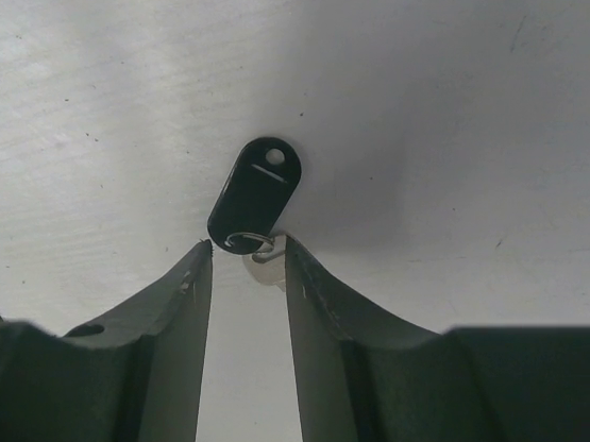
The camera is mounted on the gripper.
Centering the tool tip on the black tag calls for a sideways translation of 0.005 meters to the right.
